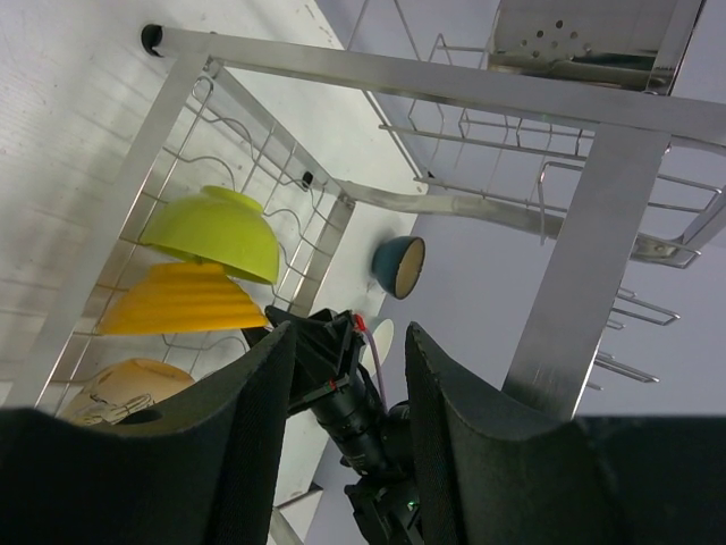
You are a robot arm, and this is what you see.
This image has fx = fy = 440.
<question>Depth of the perforated metal holder at 567,40 from the viewer, in cm? A rough figure will do. Don't use digits.</question>
<answer>Twenty-two centimetres.</answer>
<question>please estimate depth for the rack at 590,227
Report lengths in cm. A rough figure will do. Don't use digits.</question>
<answer>Twenty centimetres.</answer>
<question>What's the depth to the spot at pixel 72,522, in cm? A rough figure will do. Don't use digits.</question>
<answer>Four centimetres.</answer>
